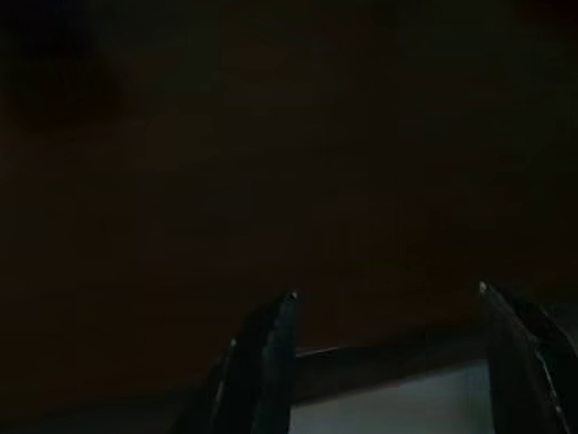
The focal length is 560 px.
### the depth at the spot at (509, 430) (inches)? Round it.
Close to 3 inches.

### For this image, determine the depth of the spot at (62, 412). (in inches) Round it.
Approximately 7 inches.

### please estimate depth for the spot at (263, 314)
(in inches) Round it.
It's about 4 inches away.

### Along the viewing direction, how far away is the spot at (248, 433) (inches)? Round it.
It's roughly 3 inches from the lens.

